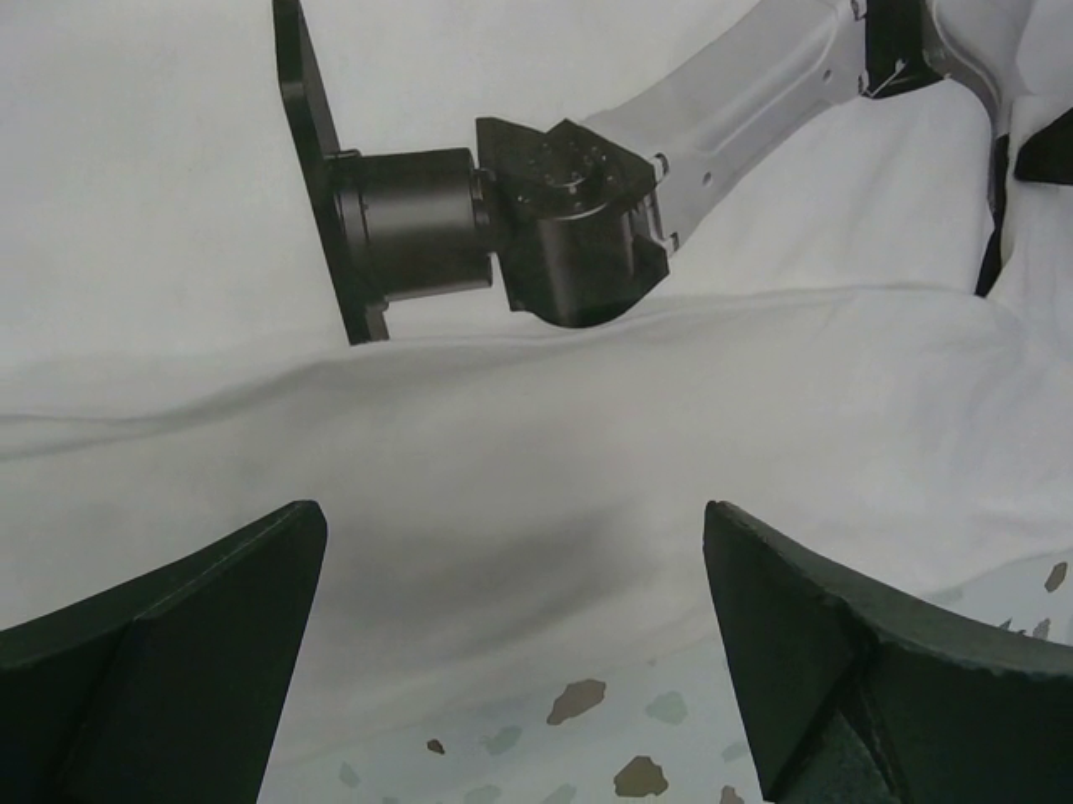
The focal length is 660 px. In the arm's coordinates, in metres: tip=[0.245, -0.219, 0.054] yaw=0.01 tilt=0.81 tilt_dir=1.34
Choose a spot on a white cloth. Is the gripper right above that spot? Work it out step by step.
White cloth: at (512, 473)
Where the gripper would land: (479, 482)
Gap right in the image ≈ 0.010 m
Gap up in the image ≈ 0.002 m
Image right, in the arm's axes = (cos(yaw), sin(yaw)) = (cos(0.01), sin(0.01)) = (1.000, 0.010)
Image up, in the arm's axes = (-sin(yaw), cos(yaw)) = (-0.010, 1.000)
Move = gap right · image right + gap up · image up = 0.010 · (1.000, 0.010) + 0.002 · (-0.010, 1.000) = (0.010, 0.002) m
New position = tip + move = (0.245, -0.219) + (0.010, 0.002) = (0.255, -0.217) m
Distance to move = √(0.010² + 0.002²) = 0.010 m
Lined up (within 0.02 m)? 0.010 < 0.02, so yes
